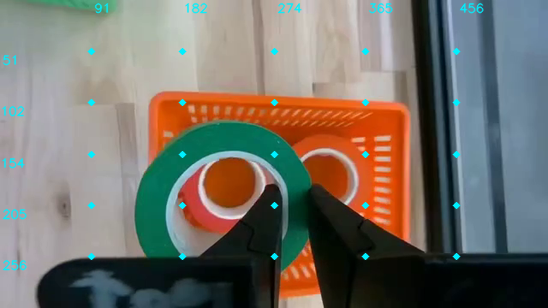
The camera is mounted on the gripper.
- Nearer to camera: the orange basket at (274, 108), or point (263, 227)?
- point (263, 227)
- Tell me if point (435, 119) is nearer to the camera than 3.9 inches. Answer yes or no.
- no
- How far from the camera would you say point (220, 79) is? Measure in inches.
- 8.0 inches
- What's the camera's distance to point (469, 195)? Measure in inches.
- 9.8 inches
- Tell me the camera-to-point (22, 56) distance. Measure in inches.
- 6.9 inches
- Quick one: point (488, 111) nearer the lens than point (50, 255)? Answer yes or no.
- no
